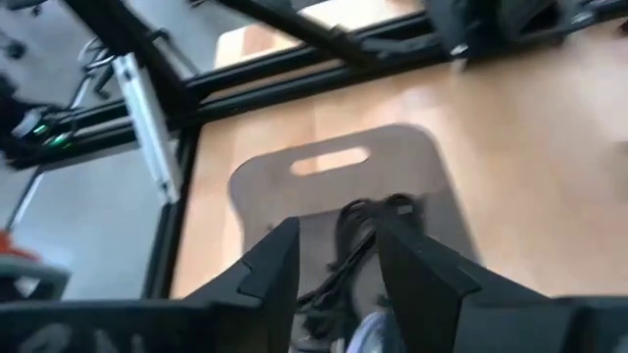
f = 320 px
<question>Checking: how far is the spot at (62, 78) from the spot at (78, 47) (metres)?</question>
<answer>about 0.387 metres</answer>
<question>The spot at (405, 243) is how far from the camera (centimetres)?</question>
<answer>about 8.3 centimetres</answer>
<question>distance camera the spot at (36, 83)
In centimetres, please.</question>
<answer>about 244.0 centimetres</answer>
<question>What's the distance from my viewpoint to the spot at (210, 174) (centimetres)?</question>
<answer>about 34.4 centimetres</answer>
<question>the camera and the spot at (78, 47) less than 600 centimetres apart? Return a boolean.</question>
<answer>true</answer>
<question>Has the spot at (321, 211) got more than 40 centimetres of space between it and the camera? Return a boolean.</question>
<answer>false</answer>
